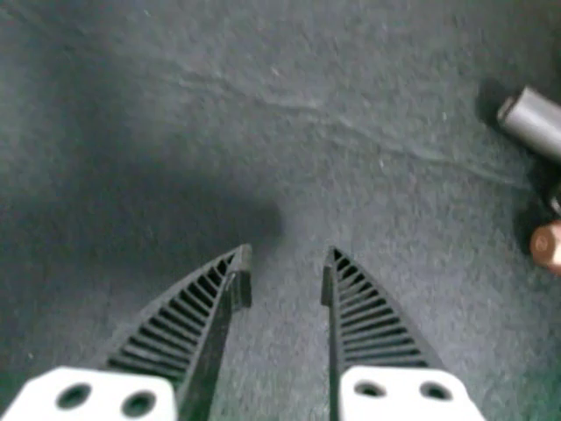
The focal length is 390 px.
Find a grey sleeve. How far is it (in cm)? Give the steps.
Pixel: (535, 122)
Opposite edges: (525, 143), (551, 101)
Span in the image = √((551 - 525)² + (143 - 101)²) = 49 px
Physical span ≈ 1.8 cm
Distance from the camera = focal length × physical span / span in the image = 390 × 1.8 / 49 = 14.3 cm
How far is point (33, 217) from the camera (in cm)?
15.3
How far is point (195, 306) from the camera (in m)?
0.102
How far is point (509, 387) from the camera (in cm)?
14.6
